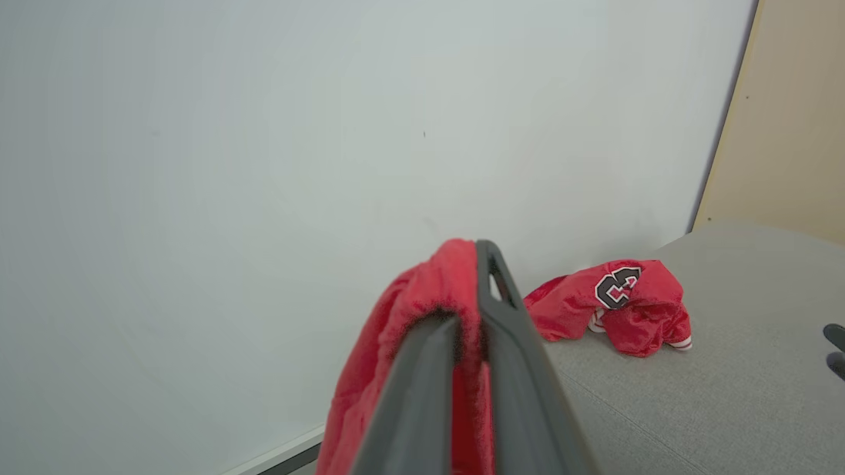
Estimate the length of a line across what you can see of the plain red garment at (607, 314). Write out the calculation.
True span ≈ 11.6 cm
Edge pixels: (599, 264), (612, 343)
Span in the image = sqrt((612 - 599)^2 + (343 - 264)^2) = 80 px
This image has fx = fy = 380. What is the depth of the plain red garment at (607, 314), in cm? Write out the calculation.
Depth = focal length * true span / span in the image = 380 * 11.6 / 80 = 55.1 cm
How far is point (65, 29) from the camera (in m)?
0.334
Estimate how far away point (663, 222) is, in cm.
144.4
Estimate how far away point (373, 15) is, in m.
0.519
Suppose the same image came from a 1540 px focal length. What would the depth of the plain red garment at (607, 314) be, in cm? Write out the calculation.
Depth = focal length * true span / span in the image = 1540 * 11.6 / 80 = 223.3 cm
